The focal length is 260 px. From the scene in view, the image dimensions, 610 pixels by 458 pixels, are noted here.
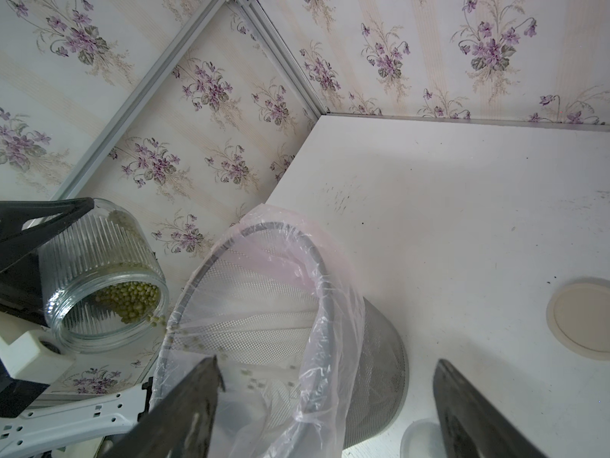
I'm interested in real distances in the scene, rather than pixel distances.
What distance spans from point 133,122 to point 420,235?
2.180ft

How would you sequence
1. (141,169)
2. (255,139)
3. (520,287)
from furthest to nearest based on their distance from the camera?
(255,139)
(141,169)
(520,287)

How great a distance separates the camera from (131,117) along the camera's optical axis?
0.576 m

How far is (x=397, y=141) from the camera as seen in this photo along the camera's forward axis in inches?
23.73

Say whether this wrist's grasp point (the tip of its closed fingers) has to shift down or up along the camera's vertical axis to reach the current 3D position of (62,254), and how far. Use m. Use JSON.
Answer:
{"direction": "up", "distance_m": 0.030}

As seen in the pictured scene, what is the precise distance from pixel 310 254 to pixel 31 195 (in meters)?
0.636

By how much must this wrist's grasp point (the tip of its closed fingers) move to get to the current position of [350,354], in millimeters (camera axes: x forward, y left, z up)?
(109, -30, -44)

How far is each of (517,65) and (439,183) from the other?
21.6cm

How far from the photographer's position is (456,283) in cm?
39.7

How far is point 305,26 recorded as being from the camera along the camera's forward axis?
631 millimetres

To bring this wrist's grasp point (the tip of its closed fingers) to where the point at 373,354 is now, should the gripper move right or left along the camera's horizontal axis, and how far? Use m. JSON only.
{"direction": "right", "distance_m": 0.075}

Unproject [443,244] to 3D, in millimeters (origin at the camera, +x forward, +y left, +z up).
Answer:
(434, -244, -25)

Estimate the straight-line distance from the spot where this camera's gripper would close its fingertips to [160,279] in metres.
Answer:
0.194

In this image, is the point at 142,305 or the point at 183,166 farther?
the point at 183,166

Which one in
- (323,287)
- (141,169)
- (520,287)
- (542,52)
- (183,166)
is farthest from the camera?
(183,166)

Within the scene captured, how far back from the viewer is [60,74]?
0.523 metres

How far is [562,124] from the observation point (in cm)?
41.9

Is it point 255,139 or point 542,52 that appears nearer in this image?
point 542,52

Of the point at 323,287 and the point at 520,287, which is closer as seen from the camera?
the point at 323,287

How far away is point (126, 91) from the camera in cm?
58.5

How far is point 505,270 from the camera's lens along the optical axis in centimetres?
36.3

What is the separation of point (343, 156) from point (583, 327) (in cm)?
55.2

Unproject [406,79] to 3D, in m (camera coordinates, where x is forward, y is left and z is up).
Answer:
(0.572, -0.235, 0.319)

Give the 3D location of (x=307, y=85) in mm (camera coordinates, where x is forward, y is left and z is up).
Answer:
(806, -10, 421)

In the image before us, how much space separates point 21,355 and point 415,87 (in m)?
0.706

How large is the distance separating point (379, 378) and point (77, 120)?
2.344ft

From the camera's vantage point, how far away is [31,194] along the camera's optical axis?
0.551 metres
